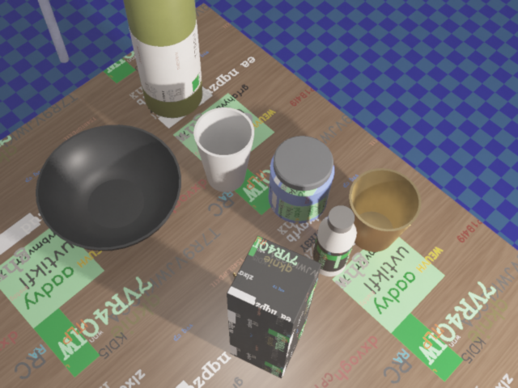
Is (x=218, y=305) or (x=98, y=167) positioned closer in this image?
(x=218, y=305)

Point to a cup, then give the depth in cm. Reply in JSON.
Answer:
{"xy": [383, 208], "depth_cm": 87.9}

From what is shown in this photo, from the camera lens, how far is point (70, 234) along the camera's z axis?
0.838 m

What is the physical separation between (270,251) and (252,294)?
47 millimetres

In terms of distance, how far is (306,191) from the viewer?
0.809 metres

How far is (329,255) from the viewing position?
2.604 feet

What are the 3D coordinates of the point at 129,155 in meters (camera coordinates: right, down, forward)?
(-0.181, -0.054, 0.909)

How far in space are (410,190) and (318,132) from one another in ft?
0.632

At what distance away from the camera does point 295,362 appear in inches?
31.20

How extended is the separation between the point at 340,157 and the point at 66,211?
1.269 feet

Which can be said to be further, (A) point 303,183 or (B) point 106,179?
(B) point 106,179

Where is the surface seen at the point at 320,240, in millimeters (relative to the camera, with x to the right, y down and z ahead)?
(73, 56, 783)

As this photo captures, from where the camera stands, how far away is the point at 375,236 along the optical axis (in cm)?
80.5

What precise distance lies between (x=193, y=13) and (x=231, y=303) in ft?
1.276

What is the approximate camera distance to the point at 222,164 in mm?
824

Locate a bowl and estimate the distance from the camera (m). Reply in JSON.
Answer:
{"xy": [108, 187], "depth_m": 0.900}

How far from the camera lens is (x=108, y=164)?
910 millimetres

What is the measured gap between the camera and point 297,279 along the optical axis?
619 millimetres
